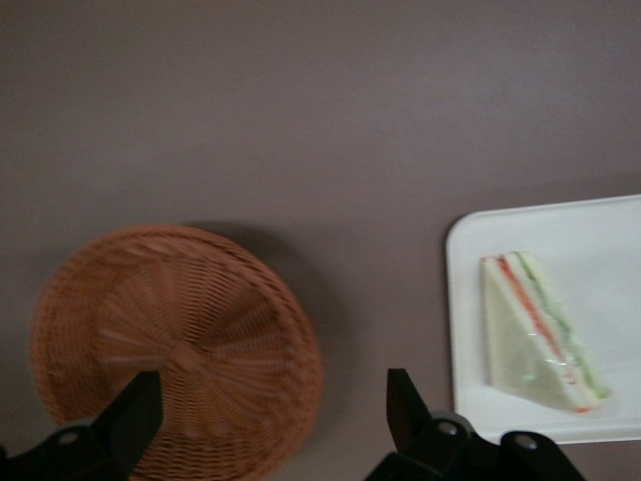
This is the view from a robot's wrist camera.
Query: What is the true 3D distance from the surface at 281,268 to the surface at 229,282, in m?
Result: 0.055 metres.
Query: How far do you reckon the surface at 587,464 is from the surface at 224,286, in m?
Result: 0.447 metres.
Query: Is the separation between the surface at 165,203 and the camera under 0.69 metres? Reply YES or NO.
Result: YES.
